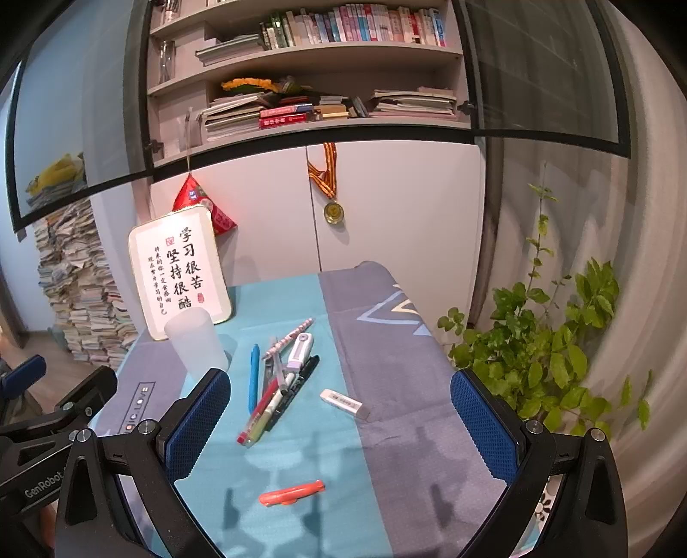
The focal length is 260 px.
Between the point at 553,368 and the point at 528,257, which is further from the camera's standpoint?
the point at 528,257

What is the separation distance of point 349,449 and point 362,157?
67.4 centimetres

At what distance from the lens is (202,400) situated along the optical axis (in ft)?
0.261

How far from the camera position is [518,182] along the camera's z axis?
0.625m

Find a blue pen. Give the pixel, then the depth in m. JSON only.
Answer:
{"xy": [253, 378], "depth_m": 0.351}

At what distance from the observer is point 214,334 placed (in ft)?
1.155

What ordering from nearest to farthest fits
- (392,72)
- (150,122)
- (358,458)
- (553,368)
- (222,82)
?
(358,458)
(553,368)
(150,122)
(222,82)
(392,72)

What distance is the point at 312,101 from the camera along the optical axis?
2.343 feet

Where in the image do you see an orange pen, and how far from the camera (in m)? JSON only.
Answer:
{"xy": [292, 493], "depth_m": 0.202}

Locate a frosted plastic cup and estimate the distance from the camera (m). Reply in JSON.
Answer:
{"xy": [196, 341], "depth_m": 0.315}

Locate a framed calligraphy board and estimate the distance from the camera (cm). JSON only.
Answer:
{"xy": [180, 274], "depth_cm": 45.1}

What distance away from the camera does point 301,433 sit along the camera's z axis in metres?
0.275

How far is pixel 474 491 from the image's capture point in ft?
0.600

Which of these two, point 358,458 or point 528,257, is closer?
point 358,458

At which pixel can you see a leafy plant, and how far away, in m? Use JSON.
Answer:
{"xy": [549, 343], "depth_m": 0.457}

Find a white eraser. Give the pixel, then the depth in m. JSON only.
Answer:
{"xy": [344, 402], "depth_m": 0.302}

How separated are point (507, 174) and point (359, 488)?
0.888 meters

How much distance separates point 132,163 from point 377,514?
961 millimetres

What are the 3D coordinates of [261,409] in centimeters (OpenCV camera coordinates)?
(-10.0, 14.6, 29.8)

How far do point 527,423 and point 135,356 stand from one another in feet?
1.904

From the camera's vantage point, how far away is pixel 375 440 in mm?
260

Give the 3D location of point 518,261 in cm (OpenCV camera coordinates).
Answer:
(57.5, -10.3, 71.8)

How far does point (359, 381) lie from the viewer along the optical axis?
13.47 inches
